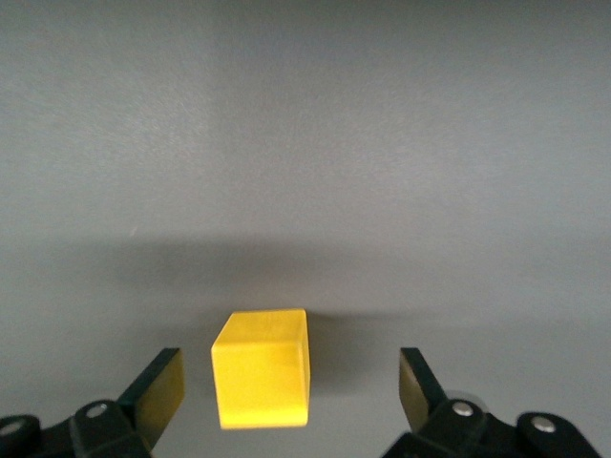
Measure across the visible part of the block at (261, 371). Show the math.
Physical size ≈ 6.6 cm
Opposite edges: (258, 311), (264, 427)
Apparent size = √((264 − 258)² + (427 − 311)²) = 116 px
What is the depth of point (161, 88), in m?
0.223
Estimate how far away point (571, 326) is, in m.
0.239
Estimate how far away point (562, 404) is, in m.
0.246
